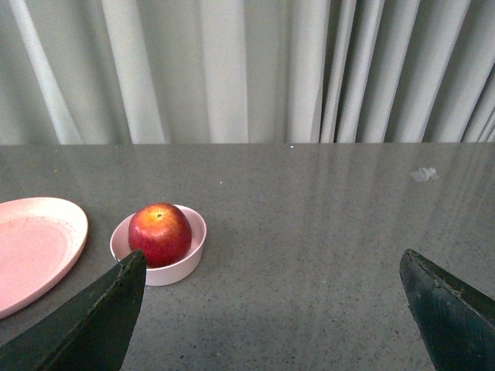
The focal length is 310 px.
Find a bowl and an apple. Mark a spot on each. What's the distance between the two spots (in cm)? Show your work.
Bowl: pixel (168, 274), depth: about 35.5 cm
Apple: pixel (160, 231), depth: about 35.6 cm
Offset across the image: about 5.1 cm
Depth offset = 35.6 - 35.5 = 0.1 cm
Distance = sqrt(offset across the image^2 + depth offset^2) = sqrt(5.1^2 + 0.1^2) = 5.1 cm
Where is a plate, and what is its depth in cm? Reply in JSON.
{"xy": [43, 229], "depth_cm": 45.3}
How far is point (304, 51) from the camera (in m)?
0.58
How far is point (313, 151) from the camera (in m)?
0.68
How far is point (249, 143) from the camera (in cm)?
72.0
